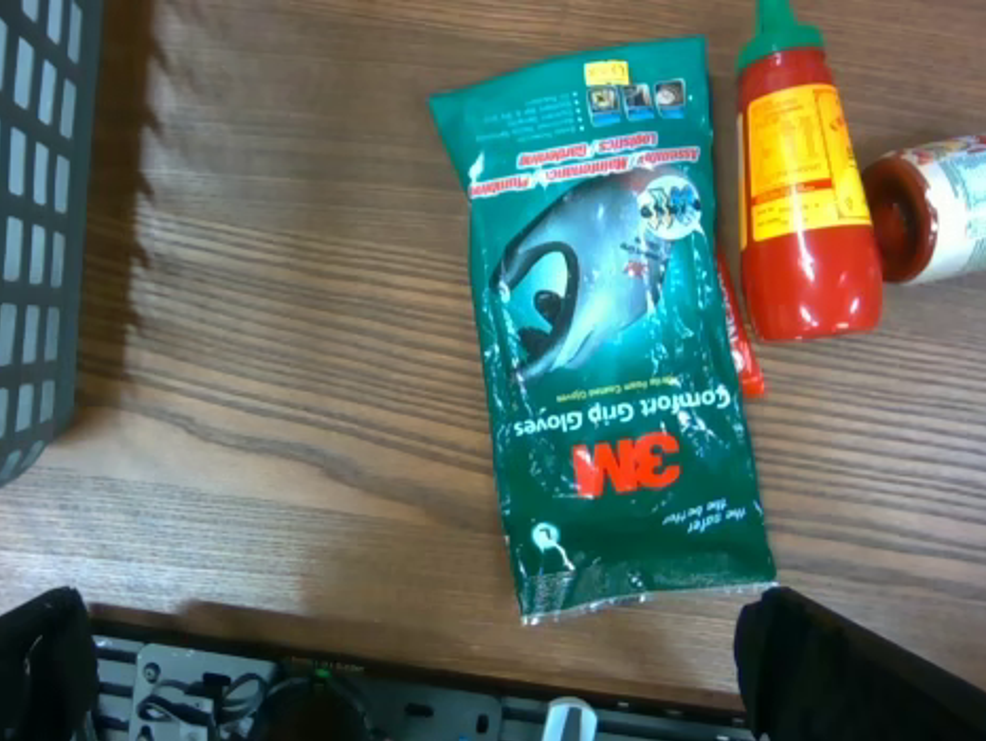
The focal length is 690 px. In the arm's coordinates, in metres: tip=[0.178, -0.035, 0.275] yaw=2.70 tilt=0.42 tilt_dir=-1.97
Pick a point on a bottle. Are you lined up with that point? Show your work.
Bottle: at (809, 242)
Going straight down, the gripper lands at: (435, 422)
Offset right in the image: about 0.175 m
Offset up in the image: about 0.093 m
Image right, in the arm's axes = (cos(yaw), sin(yaw)) = (cos(2.70), sin(2.70)) = (-0.904, 0.427)
Image up, in the arm's axes = (-sin(yaw), cos(yaw)) = (-0.427, -0.904)
Move = offset right * image right + offset up * image up = 0.175 * (-0.904, 0.427) + 0.093 * (-0.427, -0.904) = (-0.198, -0.009) m
New position = tip + move = (0.178, -0.035) + (-0.198, -0.009) = (-0.020, -0.044) m
Length of the move = sqrt((-0.198)^2 + (-0.009)^2) = 0.198 m
Lined up (within 0.02 m)? 0.198 >= 0.02, so no
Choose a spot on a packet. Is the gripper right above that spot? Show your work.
Packet: at (578, 136)
Going straight down, the gripper lands at: (435, 422)
Offset right in the image: about 0.069 m
Offset up in the image: about 0.147 m
Image right, in the arm's axes = (cos(yaw), sin(yaw)) = (cos(2.70), sin(2.70)) = (-0.904, 0.427)
Image up, in the arm's axes = (-sin(yaw), cos(yaw)) = (-0.427, -0.904)
Move = offset right * image right + offset up * image up = 0.069 * (-0.904, 0.427) + 0.147 * (-0.427, -0.904) = (-0.125, -0.103) m
New position = tip + move = (0.178, -0.035) + (-0.125, -0.103) = (0.053, -0.138) m
Length of the move = sqrt((-0.125)^2 + (-0.103)^2) = 0.162 m
Lined up (within 0.02 m)? 0.162 >= 0.02, so no
